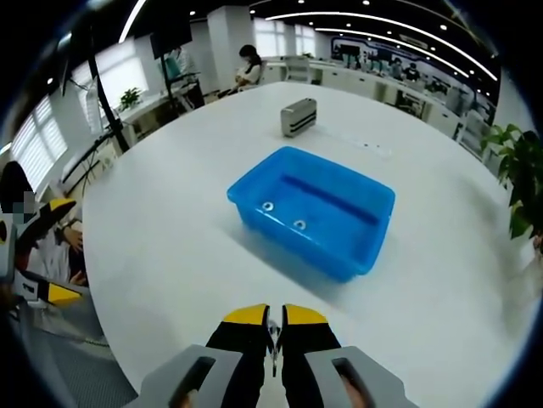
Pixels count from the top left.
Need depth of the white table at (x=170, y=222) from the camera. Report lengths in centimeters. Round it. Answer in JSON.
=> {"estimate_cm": 24}
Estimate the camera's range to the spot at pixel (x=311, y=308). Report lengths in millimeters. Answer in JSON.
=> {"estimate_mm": 163}
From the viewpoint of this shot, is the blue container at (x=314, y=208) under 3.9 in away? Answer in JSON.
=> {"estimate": false}
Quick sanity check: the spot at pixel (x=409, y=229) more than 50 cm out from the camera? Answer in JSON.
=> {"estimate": false}
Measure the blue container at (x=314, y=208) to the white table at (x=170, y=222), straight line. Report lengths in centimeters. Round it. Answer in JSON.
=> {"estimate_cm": 21}
